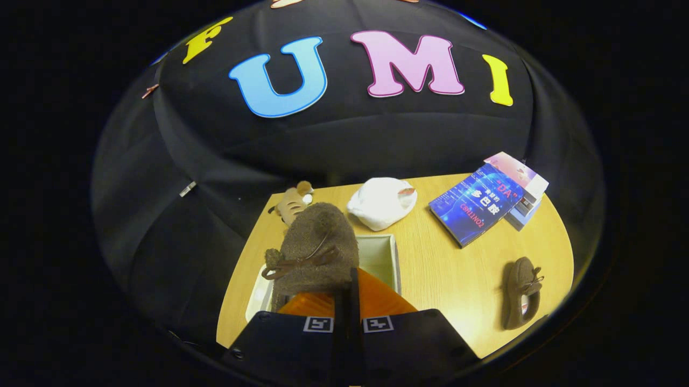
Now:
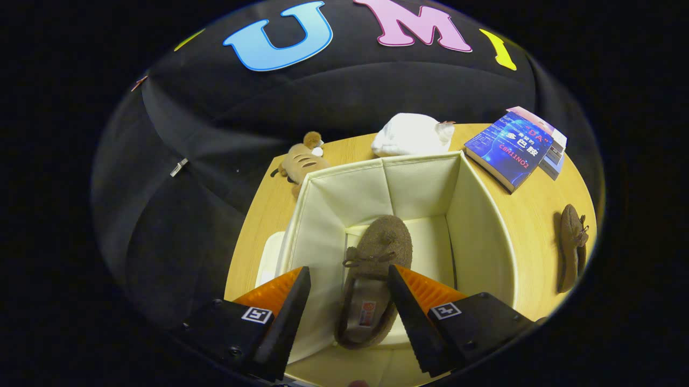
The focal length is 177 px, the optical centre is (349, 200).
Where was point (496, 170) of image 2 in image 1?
[450, 229]
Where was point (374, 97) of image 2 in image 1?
[361, 150]
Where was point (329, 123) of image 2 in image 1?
[321, 170]
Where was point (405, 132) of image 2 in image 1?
[373, 197]
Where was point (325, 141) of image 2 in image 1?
[315, 187]
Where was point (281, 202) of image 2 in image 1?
[275, 237]
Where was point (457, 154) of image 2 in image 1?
[390, 235]
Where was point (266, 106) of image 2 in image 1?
[267, 149]
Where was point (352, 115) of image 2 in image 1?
[340, 165]
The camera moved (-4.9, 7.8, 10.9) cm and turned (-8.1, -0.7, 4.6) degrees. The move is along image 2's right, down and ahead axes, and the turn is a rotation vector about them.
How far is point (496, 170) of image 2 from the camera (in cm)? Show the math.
In image 1: (450, 229)
Lens distortion: too large to triangulate
Estimated depth ≈ 27.6 cm
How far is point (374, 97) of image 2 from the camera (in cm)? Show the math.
In image 1: (361, 150)
Lens distortion: too large to triangulate
Estimated depth ≈ 45.0 cm
